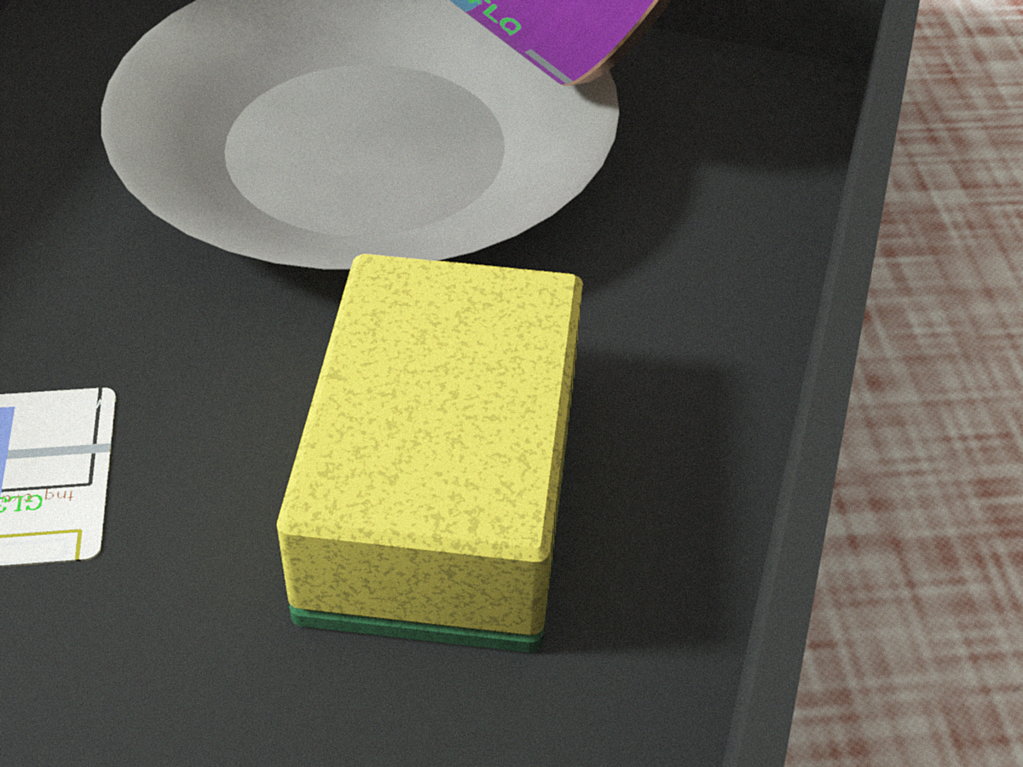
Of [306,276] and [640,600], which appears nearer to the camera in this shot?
[640,600]

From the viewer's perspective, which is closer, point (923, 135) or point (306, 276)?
point (306, 276)

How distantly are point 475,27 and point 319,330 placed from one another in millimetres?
133

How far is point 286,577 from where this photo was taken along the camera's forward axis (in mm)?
305

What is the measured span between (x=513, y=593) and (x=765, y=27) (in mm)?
254

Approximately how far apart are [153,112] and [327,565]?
0.601 ft

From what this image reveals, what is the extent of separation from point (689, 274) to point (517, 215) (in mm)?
52

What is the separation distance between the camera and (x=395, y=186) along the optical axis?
0.42 metres

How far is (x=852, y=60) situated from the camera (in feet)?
1.56

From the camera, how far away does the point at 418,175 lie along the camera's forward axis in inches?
16.63

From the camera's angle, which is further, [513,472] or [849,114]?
[849,114]

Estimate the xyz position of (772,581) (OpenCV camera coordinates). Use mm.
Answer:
(46, 35, 250)

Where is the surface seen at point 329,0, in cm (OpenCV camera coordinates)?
(-5.9, -12.5, 46.5)

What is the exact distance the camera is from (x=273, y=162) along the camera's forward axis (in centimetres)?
42.5

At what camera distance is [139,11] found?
19.12 inches

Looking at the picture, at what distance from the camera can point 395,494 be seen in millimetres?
298

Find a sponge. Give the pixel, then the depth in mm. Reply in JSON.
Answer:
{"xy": [435, 455], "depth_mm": 306}

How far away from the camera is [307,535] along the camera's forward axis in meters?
0.29
